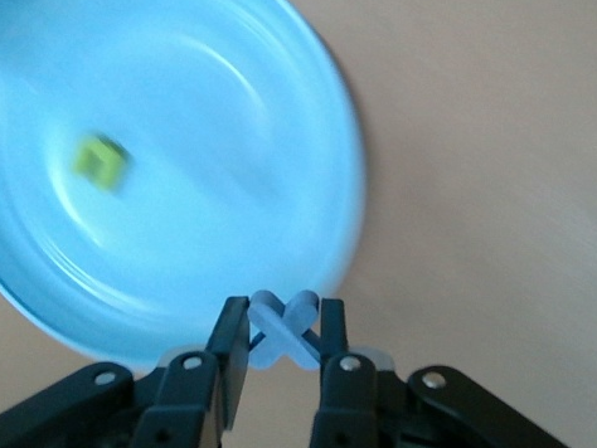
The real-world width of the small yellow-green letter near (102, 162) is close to 26 millimetres.
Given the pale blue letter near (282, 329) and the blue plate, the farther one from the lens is the blue plate.
